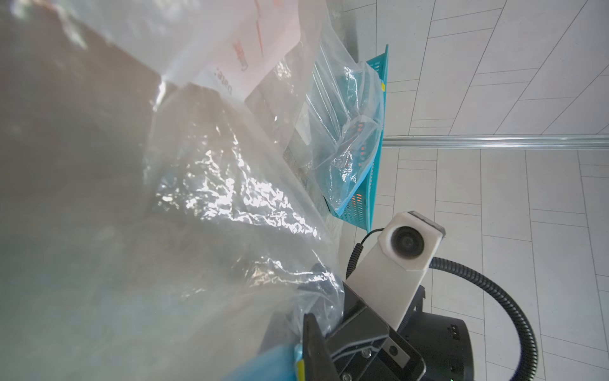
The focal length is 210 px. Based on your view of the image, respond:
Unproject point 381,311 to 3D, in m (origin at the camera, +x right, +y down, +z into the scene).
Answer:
(0.061, 0.080, 0.157)

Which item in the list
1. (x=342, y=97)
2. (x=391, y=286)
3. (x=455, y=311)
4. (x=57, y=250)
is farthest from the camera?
(x=455, y=311)

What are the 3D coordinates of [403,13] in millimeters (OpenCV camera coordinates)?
(236, -384, 477)

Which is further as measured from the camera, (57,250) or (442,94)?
(442,94)

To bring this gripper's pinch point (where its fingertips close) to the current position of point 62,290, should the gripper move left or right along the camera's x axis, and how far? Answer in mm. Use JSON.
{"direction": "left", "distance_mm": 99}

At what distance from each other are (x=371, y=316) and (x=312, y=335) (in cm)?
8.0

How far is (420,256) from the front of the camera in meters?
0.160

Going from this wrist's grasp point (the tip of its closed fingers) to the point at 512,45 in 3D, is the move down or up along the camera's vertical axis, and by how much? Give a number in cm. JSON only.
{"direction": "up", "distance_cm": 36.4}

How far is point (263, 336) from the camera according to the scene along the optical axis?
0.090m

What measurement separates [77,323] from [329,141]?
27.8 centimetres

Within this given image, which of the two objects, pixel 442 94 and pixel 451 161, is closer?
pixel 442 94

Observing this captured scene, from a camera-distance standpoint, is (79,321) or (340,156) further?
(340,156)

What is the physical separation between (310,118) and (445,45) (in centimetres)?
47.8

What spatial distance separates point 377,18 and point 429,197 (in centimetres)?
54.3

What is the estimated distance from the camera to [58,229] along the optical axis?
0.081 meters

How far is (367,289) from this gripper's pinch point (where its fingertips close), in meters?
0.088

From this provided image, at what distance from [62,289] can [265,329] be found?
0.286ft

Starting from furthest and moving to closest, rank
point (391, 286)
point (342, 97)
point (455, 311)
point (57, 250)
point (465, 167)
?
point (465, 167) > point (455, 311) > point (342, 97) > point (391, 286) > point (57, 250)

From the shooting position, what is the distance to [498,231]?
0.647 meters

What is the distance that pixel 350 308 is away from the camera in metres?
0.137

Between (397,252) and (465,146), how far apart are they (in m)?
0.801

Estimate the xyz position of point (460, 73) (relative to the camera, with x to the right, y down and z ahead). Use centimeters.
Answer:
(42.5, -30.1, 55.8)

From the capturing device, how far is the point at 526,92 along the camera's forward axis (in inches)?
21.91

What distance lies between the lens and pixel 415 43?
52.6 centimetres

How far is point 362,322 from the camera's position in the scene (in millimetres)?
133

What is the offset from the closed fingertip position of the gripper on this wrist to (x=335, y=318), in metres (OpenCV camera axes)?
(0.022, 0.017, 0.030)

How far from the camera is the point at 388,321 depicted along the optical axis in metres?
0.153
